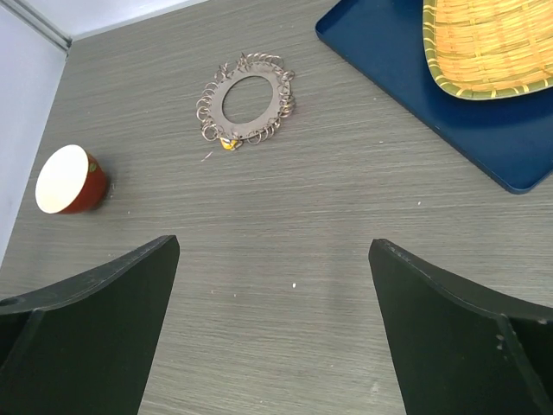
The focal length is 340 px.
The point at [28, 242] from the point at [225, 18], distance? I need it in centimeters.

About 53.8 cm.

Range to the point at [58, 175]? I need it in centimeters.

About 55.3 cm.

What depth does the camera see the point at [225, 18] at? I need it in centimeters.

About 59.3 cm.

How far is the point at [79, 178] to the point at [173, 201]? I need it in centimeters.

About 16.4 cm.

I need to know which is nearer the camera, the point at [173, 201] or the point at [100, 20].

The point at [173, 201].

Distance of the point at [58, 175] relative to the point at [289, 399]? I need it in centimeters.

About 49.3 cm.

Let me know the depth of the point at [79, 178]. I need it in centimeters.

About 53.5 cm.

